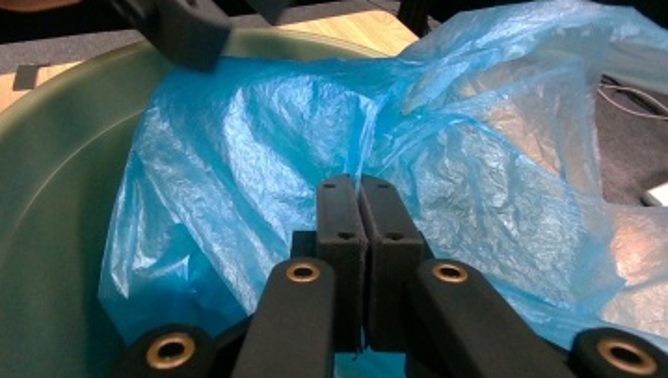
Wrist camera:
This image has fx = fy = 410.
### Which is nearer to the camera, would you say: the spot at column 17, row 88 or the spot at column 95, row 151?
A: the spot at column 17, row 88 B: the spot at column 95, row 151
B

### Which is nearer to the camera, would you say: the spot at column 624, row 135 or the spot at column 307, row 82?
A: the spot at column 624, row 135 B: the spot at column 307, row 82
B

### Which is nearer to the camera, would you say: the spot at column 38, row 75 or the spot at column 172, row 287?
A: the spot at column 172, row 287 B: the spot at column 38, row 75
A

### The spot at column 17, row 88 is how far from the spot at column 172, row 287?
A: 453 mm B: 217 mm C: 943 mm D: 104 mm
A

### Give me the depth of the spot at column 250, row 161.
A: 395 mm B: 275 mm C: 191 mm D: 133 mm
D

